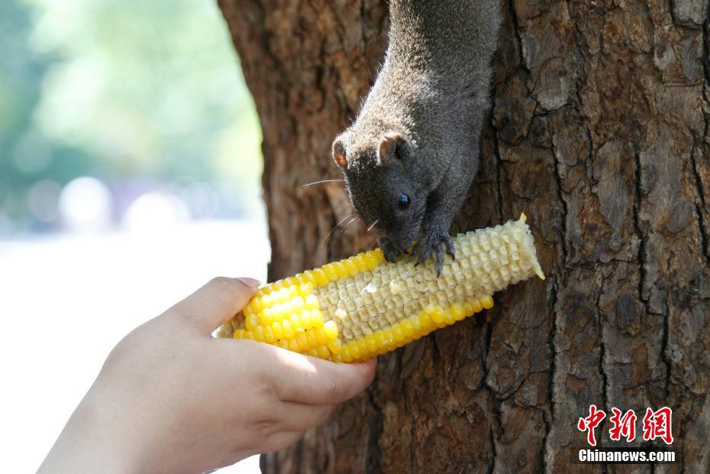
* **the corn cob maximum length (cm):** 16
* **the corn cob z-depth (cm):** 52
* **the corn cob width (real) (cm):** 5
